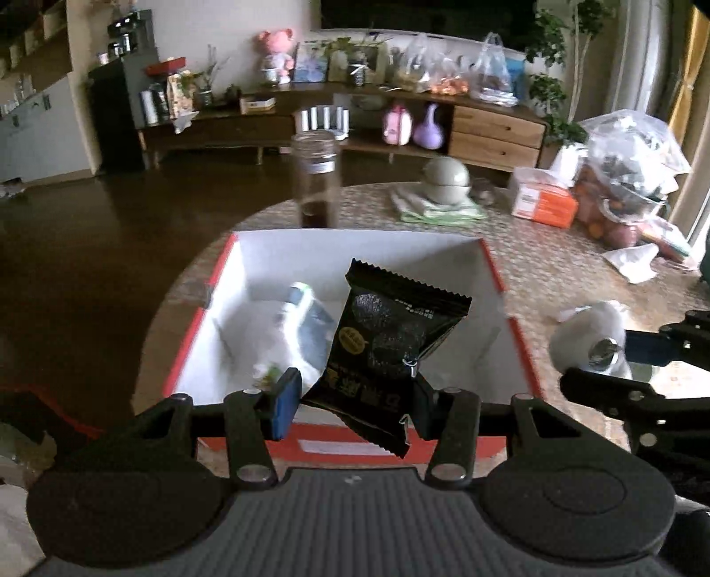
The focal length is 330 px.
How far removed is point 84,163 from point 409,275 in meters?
3.01

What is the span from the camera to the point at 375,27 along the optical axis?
138.9 centimetres

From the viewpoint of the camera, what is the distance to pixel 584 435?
6.2cm

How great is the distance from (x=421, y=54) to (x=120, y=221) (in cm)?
188.1

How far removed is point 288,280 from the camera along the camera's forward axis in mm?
391

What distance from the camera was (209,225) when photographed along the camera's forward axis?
1484 mm

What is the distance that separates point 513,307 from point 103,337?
1.34m

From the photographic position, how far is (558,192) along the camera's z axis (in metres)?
0.53

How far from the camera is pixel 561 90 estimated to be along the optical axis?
4.265 ft

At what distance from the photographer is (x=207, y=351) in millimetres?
275

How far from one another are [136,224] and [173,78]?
987 millimetres

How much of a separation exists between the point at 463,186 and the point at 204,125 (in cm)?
180.9

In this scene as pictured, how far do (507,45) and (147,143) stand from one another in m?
2.34

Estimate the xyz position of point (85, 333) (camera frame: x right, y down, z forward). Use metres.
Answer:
(-1.086, 0.153, 1.030)

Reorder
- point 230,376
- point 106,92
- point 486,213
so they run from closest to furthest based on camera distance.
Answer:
point 230,376, point 486,213, point 106,92

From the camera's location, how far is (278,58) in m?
1.57

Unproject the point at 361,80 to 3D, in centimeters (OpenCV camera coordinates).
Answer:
(5.6, -117.9, 154.7)

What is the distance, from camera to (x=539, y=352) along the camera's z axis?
36.2 cm

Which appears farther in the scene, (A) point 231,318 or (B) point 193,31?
(B) point 193,31

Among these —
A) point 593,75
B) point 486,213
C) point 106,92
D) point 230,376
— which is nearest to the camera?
point 230,376

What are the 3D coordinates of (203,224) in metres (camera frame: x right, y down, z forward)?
(-0.728, -0.349, 1.491)

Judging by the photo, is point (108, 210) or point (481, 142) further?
point (108, 210)

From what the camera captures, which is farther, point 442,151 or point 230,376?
point 442,151
